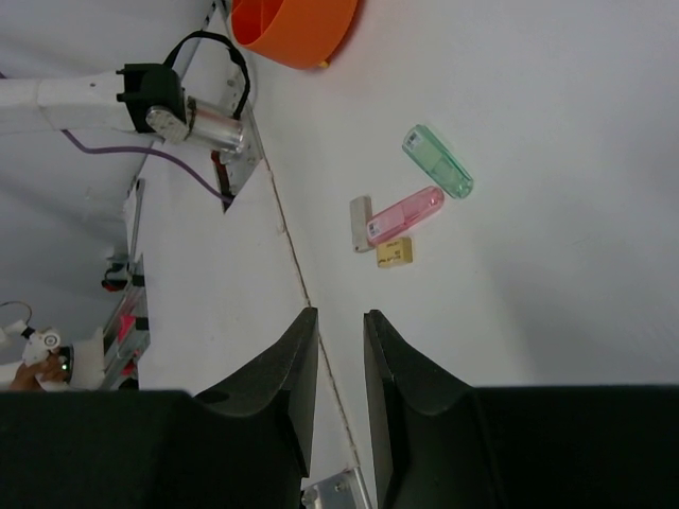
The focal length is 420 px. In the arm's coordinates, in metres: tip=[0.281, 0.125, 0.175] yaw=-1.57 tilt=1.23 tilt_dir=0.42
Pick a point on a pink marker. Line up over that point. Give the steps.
Pink marker: pixel (414, 209)
Spot straight below the gripper: (562, 326)
Gap right in the image ≈ -0.111 m
Gap up in the image ≈ 0.104 m
Image right, in the arm's axes = (cos(yaw), sin(yaw)) = (cos(-1.57), sin(-1.57)) = (0.001, -1.000)
Image up, in the arm's axes = (-sin(yaw), cos(yaw)) = (1.000, 0.001)
Move = gap right × image right + gap up × image up = -0.111 × (0.001, -1.000) + 0.104 × (1.000, 0.001) = (0.104, 0.111) m
New position = tip + move = (0.281, 0.125) + (0.104, 0.111) = (0.385, 0.236) m
Length of the move = √(0.104² + 0.111²) = 0.152 m
Lined up before the move (within 0.02 m)? 0.152 ≥ 0.02, so no
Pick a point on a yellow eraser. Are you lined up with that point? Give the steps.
Yellow eraser: pixel (395, 253)
Spot straight below the gripper: (562, 326)
Gap right in the image ≈ -0.134 m
Gap up in the image ≈ 0.067 m
Image right, in the arm's axes = (cos(yaw), sin(yaw)) = (cos(-1.57), sin(-1.57)) = (0.001, -1.000)
Image up, in the arm's axes = (-sin(yaw), cos(yaw)) = (1.000, 0.001)
Move = gap right × image right + gap up × image up = -0.134 × (0.001, -1.000) + 0.067 × (1.000, 0.001) = (0.067, 0.134) m
New position = tip + move = (0.281, 0.125) + (0.067, 0.134) = (0.348, 0.259) m
Length of the move = √(0.067² + 0.134²) = 0.150 m
Lined up (within 0.02 m)? 0.150 ≥ 0.02, so no
